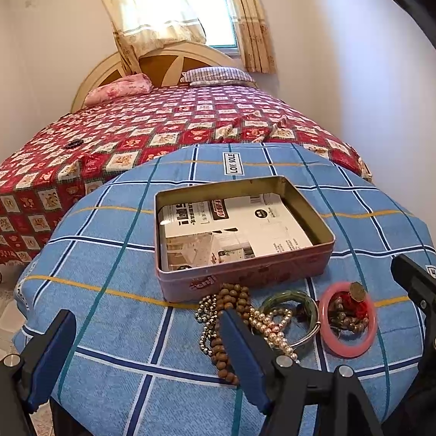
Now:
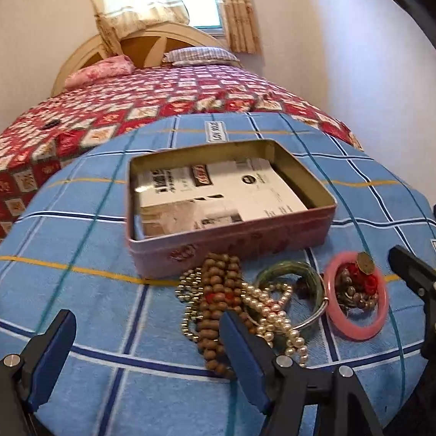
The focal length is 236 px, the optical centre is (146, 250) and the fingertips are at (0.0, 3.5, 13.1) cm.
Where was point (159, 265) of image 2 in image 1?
[182, 291]
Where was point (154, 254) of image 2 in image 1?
[179, 282]
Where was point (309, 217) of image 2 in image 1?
[310, 252]
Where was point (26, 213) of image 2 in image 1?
[57, 236]
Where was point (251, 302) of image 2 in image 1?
[256, 324]
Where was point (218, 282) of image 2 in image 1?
[230, 307]
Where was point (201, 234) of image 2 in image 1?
[219, 267]
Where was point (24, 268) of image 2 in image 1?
[60, 288]
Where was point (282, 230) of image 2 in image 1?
[286, 263]
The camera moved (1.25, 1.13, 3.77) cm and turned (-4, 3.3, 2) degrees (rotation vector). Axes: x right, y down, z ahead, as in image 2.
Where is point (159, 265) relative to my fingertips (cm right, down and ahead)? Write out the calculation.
Match in image 1: (182, 291)
Lens distortion: too large to triangulate
Depth by eye ~ 18.9 cm
Right of the camera = (x - centre x) * depth / focal length = (159 - 146) * 18.9 / 236 = 1.0 cm
Down from the camera = (y - centre y) * depth / focal length = (265 - 250) * 18.9 / 236 = 1.2 cm
From the fingertips = (right, down, depth) - fingertips = (1.0, 1.2, 18.9) - (0.0, 3.5, 13.1) = (1.0, -2.3, 5.8) cm
Would closing now pinch that exact spot? no
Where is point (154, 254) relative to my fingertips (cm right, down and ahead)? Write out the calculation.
Match in image 1: (179, 282)
Lens distortion: small
With the camera's turn undone = (179, 282) rotated by (4, -3.3, -2) degrees = (166, 264)
Disparity in x = 166 - 154 = 12 px
Pixels from centre = 166 - 146 = 20 px
Depth = (focal length * move right - pixels from centre * move ahead) / disparity = (236 * 1.25 - 20 * 3.77) / 12 = (295 - 75.4) / 12 = 219.6 / 12 = 18.3 cm
Right of the camera = (x - centre x) * depth / focal length = (154 - 146) * 18.3 / 236 = 0.6 cm
Down from the camera = (y - centre y) * depth / focal length = (254 - 250) * 18.3 / 236 = 0.3 cm
From the fingertips = (right, down, depth) - fingertips = (0.6, 0.3, 18.3) - (0.0, 3.5, 13.1) = (0.6, -3.2, 5.2) cm
Would closing now pinch that exact spot? no
